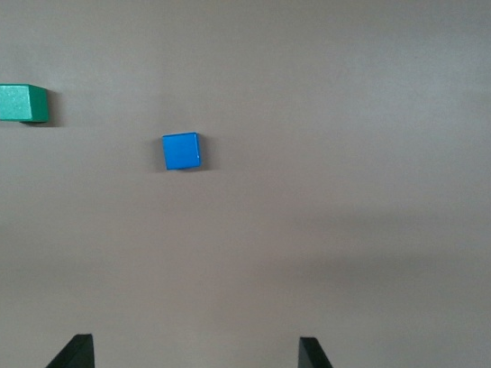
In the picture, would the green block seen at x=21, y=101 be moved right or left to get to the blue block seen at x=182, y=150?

right

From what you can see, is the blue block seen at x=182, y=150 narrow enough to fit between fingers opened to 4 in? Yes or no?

yes

